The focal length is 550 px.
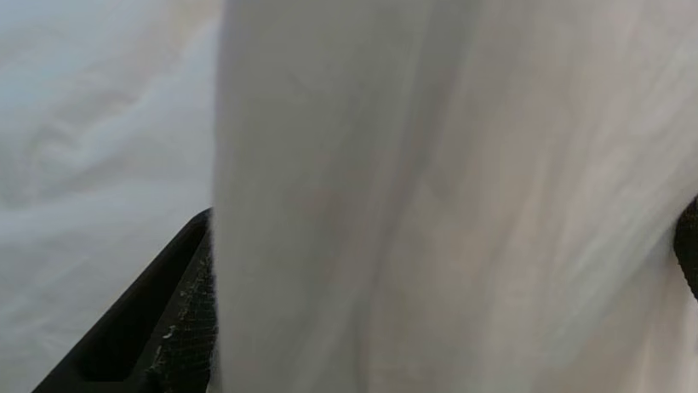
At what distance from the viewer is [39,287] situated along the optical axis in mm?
232

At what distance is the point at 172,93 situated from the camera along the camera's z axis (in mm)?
279

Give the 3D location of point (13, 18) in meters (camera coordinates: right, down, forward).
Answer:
(-0.143, -0.076, 0.266)

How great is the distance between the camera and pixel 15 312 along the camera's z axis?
0.228m

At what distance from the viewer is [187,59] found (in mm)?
291

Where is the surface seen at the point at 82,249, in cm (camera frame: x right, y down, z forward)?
(-10.7, 2.2, 23.9)

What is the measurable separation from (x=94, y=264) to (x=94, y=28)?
0.114 metres

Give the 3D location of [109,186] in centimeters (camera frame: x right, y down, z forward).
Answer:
(-10.1, -0.3, 25.1)

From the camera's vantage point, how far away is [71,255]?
0.779 feet

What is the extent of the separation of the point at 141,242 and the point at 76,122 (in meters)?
0.060

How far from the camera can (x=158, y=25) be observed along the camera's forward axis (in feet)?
0.966

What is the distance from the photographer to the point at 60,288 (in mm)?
233

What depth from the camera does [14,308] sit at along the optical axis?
9.00 inches

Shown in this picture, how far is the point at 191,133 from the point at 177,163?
0.018 m

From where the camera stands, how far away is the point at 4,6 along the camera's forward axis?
267 mm

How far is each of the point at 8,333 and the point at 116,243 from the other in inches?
1.98

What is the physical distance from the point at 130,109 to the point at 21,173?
0.170 ft
